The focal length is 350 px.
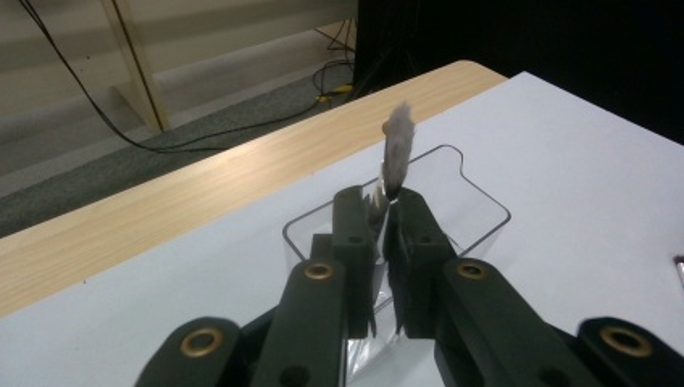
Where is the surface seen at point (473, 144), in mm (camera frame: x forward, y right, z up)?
(400, 150, 57)

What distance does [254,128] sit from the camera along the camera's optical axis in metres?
1.529

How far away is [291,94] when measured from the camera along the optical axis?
173.9 centimetres

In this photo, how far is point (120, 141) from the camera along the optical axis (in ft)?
4.488

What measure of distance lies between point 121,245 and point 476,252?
0.933ft

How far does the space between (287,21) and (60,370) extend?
5.159 feet

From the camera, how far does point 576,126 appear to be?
1.448 feet

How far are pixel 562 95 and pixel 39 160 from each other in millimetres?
1552

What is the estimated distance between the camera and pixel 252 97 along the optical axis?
168.6cm

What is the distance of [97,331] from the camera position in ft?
0.744

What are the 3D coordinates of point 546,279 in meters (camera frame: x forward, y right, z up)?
(0.282, 0.165, -0.070)

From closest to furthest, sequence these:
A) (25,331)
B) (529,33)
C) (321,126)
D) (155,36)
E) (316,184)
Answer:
(25,331)
(316,184)
(321,126)
(529,33)
(155,36)

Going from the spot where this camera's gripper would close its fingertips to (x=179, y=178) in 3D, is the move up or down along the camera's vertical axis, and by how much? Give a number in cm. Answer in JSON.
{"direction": "up", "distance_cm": 2.3}

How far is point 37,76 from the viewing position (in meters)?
1.012

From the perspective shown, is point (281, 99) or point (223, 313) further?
point (281, 99)

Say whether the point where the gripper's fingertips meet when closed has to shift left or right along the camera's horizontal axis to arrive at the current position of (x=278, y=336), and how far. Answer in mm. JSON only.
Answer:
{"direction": "left", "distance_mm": 20}

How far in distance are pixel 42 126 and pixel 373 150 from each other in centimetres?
138.9

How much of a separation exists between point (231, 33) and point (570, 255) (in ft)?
4.672

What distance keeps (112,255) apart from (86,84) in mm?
1122

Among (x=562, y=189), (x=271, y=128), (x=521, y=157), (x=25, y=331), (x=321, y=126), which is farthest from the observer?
(x=271, y=128)

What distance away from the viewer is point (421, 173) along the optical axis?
226 mm

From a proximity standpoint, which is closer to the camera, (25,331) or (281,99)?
(25,331)

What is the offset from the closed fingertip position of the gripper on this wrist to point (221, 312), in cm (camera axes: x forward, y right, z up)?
(12.9, -9.4, -7.5)

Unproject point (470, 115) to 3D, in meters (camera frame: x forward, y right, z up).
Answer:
(0.441, 0.161, 0.099)

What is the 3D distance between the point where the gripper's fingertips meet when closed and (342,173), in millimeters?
236

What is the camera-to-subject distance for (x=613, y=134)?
434mm
